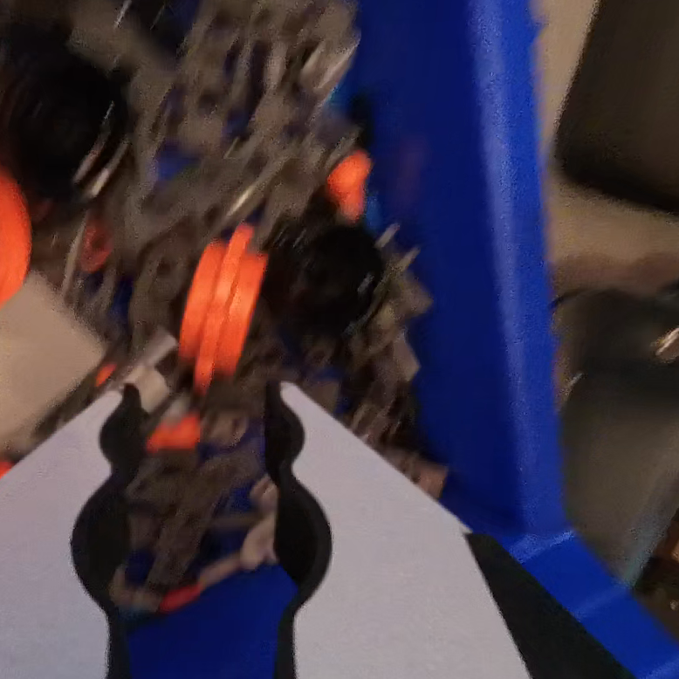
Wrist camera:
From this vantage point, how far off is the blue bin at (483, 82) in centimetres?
17.5 cm
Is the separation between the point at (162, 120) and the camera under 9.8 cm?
no
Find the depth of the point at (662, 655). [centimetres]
18.1 cm
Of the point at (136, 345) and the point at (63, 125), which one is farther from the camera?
the point at (136, 345)
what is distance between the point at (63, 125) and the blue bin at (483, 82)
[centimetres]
9.2 cm
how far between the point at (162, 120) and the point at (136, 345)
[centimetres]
5.5 cm
